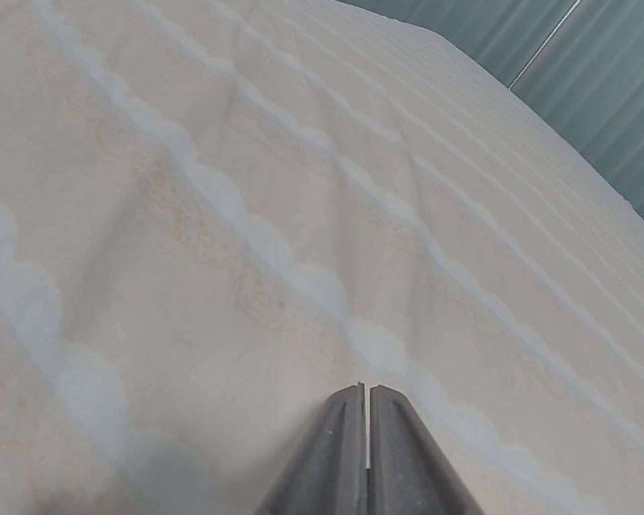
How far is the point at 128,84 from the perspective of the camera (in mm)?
146

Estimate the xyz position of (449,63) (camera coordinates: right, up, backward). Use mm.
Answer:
(278, 432, -664)

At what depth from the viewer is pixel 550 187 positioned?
386 millimetres

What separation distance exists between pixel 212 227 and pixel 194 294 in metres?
0.028

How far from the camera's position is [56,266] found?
89 mm

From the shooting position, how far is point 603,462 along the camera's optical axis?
13.4 centimetres

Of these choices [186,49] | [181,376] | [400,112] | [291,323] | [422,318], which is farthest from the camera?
[400,112]

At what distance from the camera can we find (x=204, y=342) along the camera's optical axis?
99 millimetres

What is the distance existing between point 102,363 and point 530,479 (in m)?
0.155

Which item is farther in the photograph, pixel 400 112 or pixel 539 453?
pixel 400 112

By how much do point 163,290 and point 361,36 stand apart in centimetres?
45.8

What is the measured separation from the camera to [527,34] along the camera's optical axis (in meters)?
1.070

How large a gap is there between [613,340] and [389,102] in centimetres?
27.9

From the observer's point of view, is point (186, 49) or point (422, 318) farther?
point (186, 49)

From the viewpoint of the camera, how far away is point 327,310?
12.5cm

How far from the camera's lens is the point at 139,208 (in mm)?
113

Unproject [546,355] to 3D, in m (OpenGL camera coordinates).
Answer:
(0.123, -0.058, -0.167)

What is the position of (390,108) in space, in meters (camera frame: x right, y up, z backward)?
(0.057, 0.127, -0.276)

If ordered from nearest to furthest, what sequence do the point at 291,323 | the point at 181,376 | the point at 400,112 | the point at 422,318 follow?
the point at 181,376
the point at 291,323
the point at 422,318
the point at 400,112

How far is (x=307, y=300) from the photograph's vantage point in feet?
0.407

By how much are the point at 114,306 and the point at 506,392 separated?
154 millimetres

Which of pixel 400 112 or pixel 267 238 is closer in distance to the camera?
pixel 267 238

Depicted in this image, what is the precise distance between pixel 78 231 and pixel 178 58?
13.5 cm
